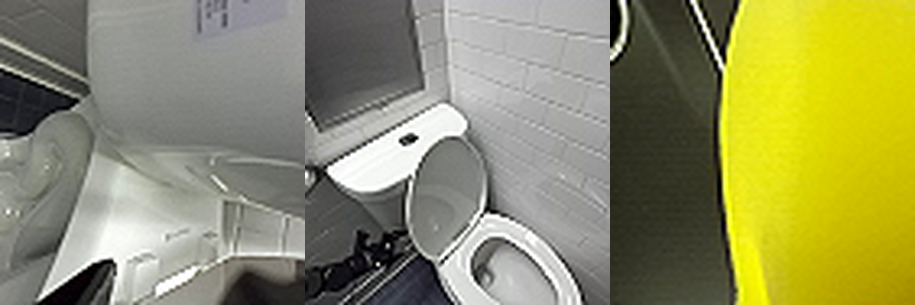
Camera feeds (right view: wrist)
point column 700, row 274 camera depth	0.179 m
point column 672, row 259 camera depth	0.184 m
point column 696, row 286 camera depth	0.182 m
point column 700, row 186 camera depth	0.168 m
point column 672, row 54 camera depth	0.162 m
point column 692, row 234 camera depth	0.176 m
